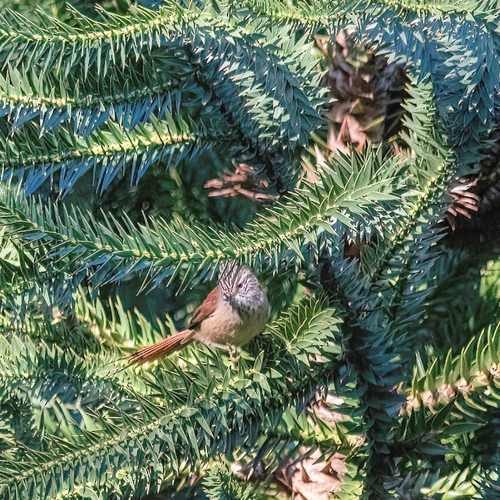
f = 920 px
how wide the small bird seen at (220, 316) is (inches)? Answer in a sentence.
Width-wise, the small bird seen at (220, 316) comes in at 2.1 inches.
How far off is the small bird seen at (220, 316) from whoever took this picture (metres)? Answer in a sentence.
Measured from the camera, the small bird seen at (220, 316) is 0.860 metres away.
